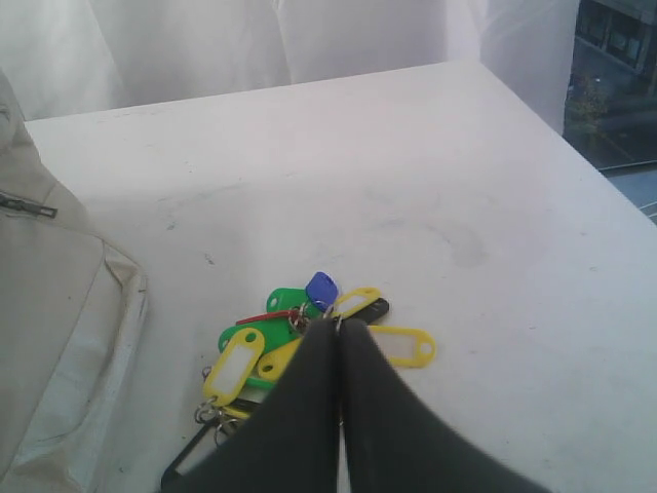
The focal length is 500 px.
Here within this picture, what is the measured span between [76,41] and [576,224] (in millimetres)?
701

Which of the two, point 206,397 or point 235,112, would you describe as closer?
point 206,397

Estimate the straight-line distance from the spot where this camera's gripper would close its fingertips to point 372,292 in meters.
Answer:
0.240

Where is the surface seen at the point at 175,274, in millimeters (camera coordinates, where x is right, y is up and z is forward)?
(-123, -40, 409)

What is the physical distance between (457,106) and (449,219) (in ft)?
0.760

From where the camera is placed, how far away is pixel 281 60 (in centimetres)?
78.2

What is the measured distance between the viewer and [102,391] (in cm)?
28.9

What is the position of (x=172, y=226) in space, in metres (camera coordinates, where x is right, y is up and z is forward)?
(-0.143, -0.001, 0.467)

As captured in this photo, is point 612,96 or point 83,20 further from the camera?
point 612,96

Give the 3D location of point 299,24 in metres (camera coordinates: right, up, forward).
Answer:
(-0.043, 0.299, 0.754)

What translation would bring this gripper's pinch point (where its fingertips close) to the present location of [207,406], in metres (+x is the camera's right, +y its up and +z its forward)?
(-0.071, -0.071, 0.174)

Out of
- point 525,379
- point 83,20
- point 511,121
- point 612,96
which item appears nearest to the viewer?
point 525,379

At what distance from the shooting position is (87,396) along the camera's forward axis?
0.944ft

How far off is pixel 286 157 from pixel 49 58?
442mm

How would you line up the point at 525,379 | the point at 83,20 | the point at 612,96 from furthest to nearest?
the point at 612,96 > the point at 83,20 > the point at 525,379

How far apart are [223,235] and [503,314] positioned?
241 mm

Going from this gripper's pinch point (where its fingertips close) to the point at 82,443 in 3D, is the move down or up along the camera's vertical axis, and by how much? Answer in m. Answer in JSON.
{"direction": "down", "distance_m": 0.076}

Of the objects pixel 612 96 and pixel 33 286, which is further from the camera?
pixel 612 96

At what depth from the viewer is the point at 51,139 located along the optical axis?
26.24 inches

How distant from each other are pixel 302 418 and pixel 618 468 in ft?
0.789

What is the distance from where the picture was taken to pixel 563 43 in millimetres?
833

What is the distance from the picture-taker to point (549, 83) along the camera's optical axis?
0.867 m

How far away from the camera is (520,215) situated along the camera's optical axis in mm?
418

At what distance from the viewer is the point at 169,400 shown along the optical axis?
0.311 m

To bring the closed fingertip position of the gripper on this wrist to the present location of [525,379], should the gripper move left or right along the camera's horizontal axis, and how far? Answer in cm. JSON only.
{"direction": "right", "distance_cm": 11.2}

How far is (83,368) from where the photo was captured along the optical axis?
297 millimetres

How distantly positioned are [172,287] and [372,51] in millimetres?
543
